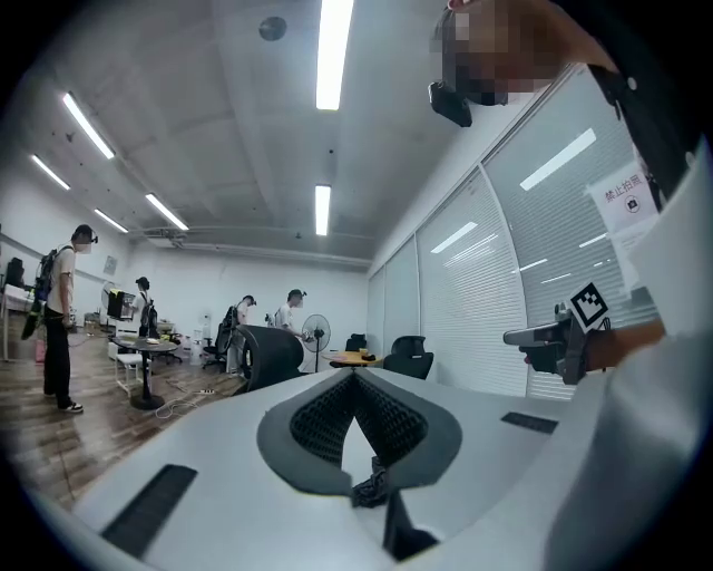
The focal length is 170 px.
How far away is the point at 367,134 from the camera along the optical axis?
1.85 metres

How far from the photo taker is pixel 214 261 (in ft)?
11.60

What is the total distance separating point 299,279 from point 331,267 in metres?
0.86

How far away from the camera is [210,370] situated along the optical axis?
2.58m

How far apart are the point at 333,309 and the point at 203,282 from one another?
11.105 feet

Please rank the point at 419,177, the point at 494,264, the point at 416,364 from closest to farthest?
the point at 494,264 < the point at 416,364 < the point at 419,177

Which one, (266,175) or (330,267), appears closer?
(266,175)

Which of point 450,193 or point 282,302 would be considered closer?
point 450,193

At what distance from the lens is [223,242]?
11.728 feet

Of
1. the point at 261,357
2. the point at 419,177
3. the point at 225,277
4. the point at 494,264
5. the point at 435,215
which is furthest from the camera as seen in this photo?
the point at 225,277

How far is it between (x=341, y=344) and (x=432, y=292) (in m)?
2.87

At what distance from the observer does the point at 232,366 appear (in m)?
2.74

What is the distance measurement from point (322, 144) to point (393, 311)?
2733mm

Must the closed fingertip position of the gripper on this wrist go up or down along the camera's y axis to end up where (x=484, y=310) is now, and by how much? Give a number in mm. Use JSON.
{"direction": "down", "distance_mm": 110}

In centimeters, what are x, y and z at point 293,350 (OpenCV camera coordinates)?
(-20.9, 22.1, 53.7)

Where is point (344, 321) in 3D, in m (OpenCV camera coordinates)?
(-0.240, 0.855, 3.988)

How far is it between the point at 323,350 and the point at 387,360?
9.480ft

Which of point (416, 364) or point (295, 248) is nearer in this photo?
point (416, 364)

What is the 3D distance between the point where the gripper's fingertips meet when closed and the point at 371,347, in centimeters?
354.8

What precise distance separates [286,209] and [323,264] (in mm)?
1588

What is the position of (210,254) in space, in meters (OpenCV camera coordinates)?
(-3.748, -0.816, 3.536)

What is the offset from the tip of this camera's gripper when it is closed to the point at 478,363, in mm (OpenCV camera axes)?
(833, 469, 826)

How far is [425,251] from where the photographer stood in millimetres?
1766

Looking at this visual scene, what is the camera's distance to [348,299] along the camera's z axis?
4114 mm

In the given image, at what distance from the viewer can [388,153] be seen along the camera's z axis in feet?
6.89

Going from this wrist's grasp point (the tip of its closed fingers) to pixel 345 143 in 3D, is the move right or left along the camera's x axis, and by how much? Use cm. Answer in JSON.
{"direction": "left", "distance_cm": 13.6}

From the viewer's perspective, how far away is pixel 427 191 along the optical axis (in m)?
1.69
